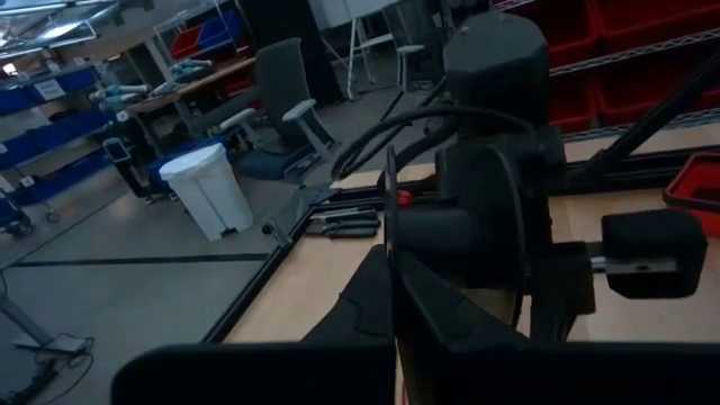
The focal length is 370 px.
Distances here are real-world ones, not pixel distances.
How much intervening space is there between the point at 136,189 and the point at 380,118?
2654 millimetres

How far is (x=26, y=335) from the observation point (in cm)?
231.0

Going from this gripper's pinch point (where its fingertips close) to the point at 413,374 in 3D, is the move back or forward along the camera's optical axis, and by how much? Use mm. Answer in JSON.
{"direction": "back", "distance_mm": 28}

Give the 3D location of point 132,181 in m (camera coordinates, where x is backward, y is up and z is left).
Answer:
(-3.704, 0.245, 2.361)

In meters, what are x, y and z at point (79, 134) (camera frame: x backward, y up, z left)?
(-4.191, 0.829, 3.296)

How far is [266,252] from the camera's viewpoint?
7.423 feet

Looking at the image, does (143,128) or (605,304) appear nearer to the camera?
(605,304)

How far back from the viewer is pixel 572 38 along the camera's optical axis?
1.618 m

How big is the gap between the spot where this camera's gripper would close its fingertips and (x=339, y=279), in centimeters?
47.9

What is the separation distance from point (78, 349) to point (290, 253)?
2.049 m

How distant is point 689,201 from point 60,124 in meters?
5.334

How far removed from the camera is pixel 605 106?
1.628 meters

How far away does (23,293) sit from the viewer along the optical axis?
2957mm

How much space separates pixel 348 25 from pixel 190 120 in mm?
2624

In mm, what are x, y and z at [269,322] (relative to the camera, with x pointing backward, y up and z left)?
(-543, -175, 139)

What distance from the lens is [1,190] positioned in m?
3.813

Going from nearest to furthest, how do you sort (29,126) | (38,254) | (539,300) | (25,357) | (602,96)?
(539,300) → (602,96) → (25,357) → (38,254) → (29,126)

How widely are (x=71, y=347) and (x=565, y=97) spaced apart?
2.926m

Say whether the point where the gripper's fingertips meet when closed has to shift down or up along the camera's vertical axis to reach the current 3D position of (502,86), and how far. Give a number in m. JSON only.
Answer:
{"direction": "up", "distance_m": 0.089}

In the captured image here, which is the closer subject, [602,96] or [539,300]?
[539,300]

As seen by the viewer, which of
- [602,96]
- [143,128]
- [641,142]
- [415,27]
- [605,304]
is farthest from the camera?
[143,128]

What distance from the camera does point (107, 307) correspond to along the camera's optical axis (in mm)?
2317

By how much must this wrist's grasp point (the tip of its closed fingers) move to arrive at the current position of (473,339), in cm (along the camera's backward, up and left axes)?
(5.1, -0.3, -0.8)

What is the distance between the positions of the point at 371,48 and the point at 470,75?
17.206ft

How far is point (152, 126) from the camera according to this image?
3418mm

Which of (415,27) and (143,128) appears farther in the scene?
(143,128)

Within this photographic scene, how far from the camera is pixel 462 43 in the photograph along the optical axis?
0.229m
